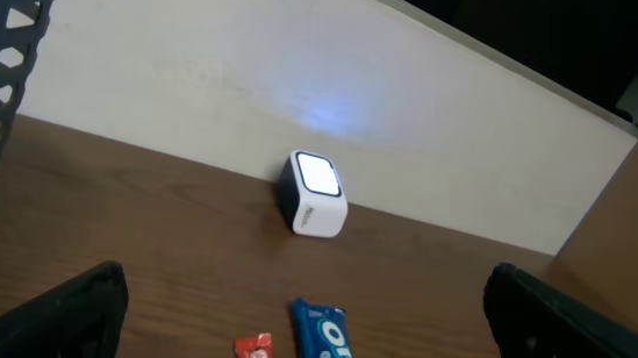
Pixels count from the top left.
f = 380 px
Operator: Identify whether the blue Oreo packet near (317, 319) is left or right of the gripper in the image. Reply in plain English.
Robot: For alignment with the blue Oreo packet near (317, 319), the direction of travel is right.
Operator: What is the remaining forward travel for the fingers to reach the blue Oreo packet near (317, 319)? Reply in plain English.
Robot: The along-axis distance from the fingertips to the blue Oreo packet near (317, 319) works out to 7.6 inches.
